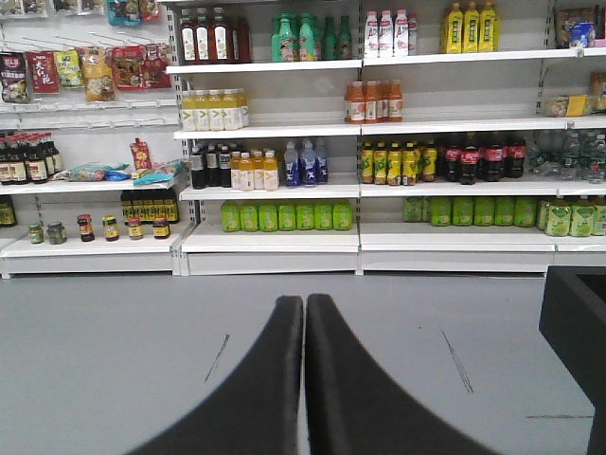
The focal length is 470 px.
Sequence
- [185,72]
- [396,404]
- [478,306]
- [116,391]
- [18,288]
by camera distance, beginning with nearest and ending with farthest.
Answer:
[396,404]
[116,391]
[478,306]
[185,72]
[18,288]

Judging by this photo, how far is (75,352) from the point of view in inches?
69.50

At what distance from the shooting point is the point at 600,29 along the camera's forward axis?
211.4 centimetres

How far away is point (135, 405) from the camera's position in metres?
1.477

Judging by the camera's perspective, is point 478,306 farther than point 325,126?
No

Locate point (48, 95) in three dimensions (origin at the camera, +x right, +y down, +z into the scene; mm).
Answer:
(-1313, -616, 2468)

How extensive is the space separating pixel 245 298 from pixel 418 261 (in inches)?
30.93

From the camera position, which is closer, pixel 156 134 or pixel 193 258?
pixel 193 258

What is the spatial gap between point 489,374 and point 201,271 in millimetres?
1308

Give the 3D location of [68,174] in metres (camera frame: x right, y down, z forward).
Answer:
(-1.186, -0.196, 2.417)

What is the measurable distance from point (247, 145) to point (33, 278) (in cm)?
128.1

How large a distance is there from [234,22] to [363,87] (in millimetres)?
664

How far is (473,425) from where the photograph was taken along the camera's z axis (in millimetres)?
1352

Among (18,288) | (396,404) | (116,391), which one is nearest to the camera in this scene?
(396,404)

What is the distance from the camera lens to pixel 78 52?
7.814 feet

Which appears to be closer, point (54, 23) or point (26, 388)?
point (26, 388)

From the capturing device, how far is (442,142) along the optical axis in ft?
6.976

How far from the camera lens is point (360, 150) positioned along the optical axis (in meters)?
2.169

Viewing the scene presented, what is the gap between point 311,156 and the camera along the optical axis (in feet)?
7.075

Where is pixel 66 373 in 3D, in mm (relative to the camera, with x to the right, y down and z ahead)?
(-811, 558, 1643)

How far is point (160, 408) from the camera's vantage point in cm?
145.9

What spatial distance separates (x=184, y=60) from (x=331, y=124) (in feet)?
2.435

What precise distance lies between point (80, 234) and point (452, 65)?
79.83 inches
